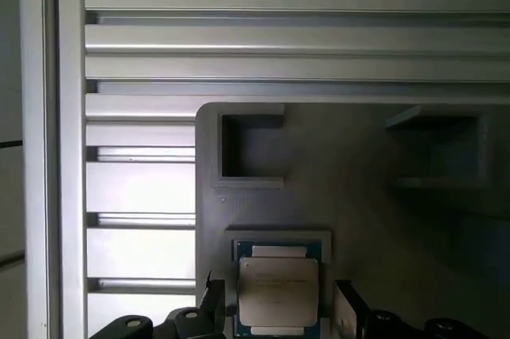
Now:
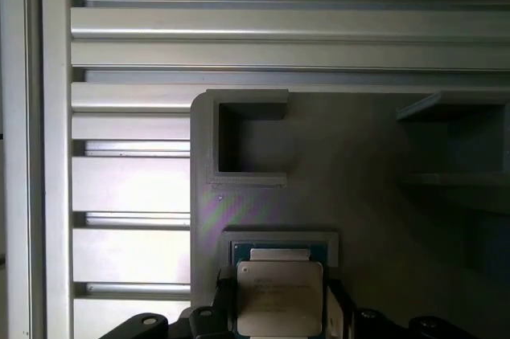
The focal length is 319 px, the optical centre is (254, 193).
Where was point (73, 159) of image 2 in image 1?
[87, 164]
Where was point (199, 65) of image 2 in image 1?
[203, 77]
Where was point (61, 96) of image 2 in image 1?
[76, 106]
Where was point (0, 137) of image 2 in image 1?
[20, 144]
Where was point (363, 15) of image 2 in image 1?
[354, 31]
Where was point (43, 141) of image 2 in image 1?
[59, 148]
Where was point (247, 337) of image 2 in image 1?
[248, 327]
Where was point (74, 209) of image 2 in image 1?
[88, 210]
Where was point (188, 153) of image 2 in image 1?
[193, 159]
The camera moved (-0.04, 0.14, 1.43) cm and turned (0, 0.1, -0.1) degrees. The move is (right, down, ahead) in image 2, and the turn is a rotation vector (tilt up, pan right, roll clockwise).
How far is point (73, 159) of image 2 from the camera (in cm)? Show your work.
Same point in image 1: (87, 164)
Lens distortion: small
With the camera's turn undone = (87, 164) rotated by (0, -0.1, 0.1) degrees = (86, 164)
Parallax in x = 86 - 73 = 13 px
Pixels from centre = 86 - 254 = -168 px
Depth = (focal length * move right - pixels from centre * move ahead) / parallax = (319 * (-0.04) - (-168) * 1.43) / 13 = (-12.76 - (-240.24)) / 13 = 227.48 / 13 = 17.5 cm
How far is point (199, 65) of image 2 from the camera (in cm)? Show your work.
Same point in image 1: (203, 77)
Lens distortion: small
With the camera's turn undone = (203, 77) rotated by (0, -0.1, 0.1) degrees = (203, 77)
Parallax in y = 77 - 65 = 12 px
Pixels from centre = 77 - 193 = -116 px
Depth = (focal length * move down - pixels from centre * move ahead) / parallax = (319 * 0.14 - (-116) * 1.43) / 12 = (44.66 - (-165.88)) / 12 = 210.54 / 12 = 17.5 cm
